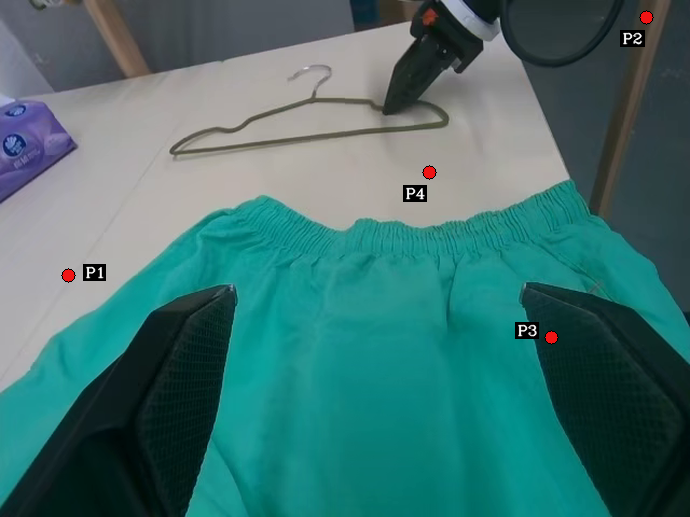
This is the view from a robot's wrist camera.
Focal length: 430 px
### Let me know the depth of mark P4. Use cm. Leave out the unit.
33.0

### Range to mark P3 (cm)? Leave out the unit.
9.2

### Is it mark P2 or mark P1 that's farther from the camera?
mark P2

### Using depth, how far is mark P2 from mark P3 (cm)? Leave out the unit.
65.5

